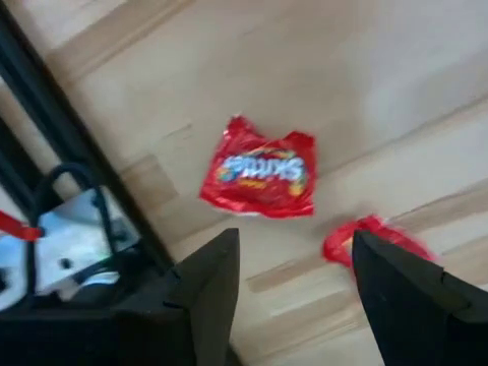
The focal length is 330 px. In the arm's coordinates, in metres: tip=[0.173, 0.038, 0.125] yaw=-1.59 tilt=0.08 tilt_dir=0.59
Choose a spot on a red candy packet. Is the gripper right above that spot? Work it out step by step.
Red candy packet: pixel (260, 177)
Spot straight below the gripper: (290, 166)
Offset right in the picture ≈ -0.020 m
Offset up in the picture ≈ -0.007 m
Picture right, in the arm's axes = (cos(yaw), sin(yaw)) = (cos(-1.59), sin(-1.59)) = (-0.019, -1.000)
Picture up, in the arm's axes = (-sin(yaw), cos(yaw)) = (1.000, -0.019)
Move = offset right × picture right + offset up × picture up = -0.020 × (-0.019, -1.000) + (-0.007) × (1.000, -0.019) = (-0.007, 0.020) m
Target = tip + move = (0.173, 0.038) + (-0.007, 0.020) = (0.166, 0.058) m
Distance to move = √((-0.007)² + 0.020²) = 0.021 m
Lined up (within 0.02 m)? 0.021 ≥ 0.02, so no
